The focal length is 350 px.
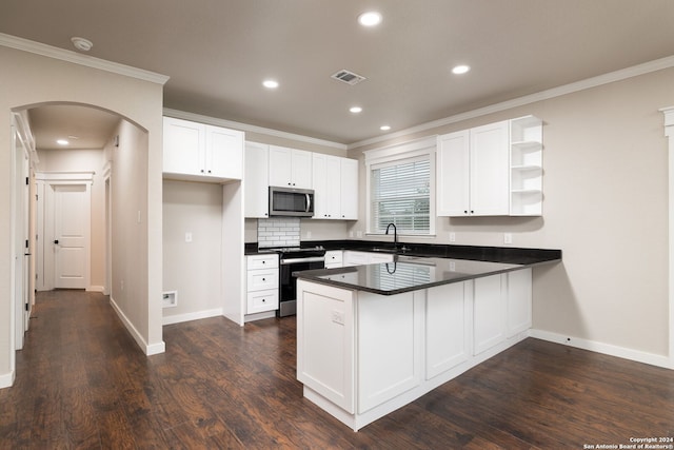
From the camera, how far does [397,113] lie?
14.7 feet

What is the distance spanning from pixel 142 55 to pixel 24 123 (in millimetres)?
1674

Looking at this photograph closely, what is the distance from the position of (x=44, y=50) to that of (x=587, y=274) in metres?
5.25

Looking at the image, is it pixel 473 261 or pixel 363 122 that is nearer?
pixel 473 261

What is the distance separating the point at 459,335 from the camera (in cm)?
282

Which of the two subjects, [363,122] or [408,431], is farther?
[363,122]

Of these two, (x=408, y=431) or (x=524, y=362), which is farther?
(x=524, y=362)

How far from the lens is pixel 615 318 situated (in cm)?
331

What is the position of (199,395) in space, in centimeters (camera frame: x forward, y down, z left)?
(252, 124, 100)

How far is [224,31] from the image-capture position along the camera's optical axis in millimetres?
2590

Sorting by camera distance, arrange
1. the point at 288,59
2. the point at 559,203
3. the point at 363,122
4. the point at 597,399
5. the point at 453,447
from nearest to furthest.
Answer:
1. the point at 453,447
2. the point at 597,399
3. the point at 288,59
4. the point at 559,203
5. the point at 363,122

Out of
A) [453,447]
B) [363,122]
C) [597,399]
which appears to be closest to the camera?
[453,447]

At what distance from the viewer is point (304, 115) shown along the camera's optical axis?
4.55 metres

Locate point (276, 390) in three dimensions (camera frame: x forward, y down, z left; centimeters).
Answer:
(260, 124, 45)

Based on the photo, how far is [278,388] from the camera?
2.63m

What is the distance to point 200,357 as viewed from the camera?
323 centimetres

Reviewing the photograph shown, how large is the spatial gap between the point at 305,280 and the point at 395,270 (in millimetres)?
759

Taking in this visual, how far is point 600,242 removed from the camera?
339cm

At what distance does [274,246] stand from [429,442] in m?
3.64

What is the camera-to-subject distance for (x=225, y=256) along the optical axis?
15.2ft

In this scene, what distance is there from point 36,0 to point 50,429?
269cm

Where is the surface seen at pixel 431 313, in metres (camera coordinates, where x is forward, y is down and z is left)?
(2.54, 0.65, -0.69)

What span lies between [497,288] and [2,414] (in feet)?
12.8
